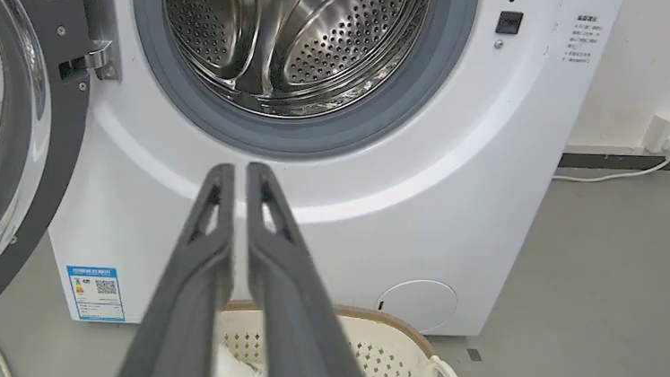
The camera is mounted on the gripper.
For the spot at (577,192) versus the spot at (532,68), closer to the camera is the spot at (532,68).
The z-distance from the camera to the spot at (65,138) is 37 cm.
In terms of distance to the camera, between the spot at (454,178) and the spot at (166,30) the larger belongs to the spot at (454,178).
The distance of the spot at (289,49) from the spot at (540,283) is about 62 cm.
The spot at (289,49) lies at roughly 81 cm from the camera.
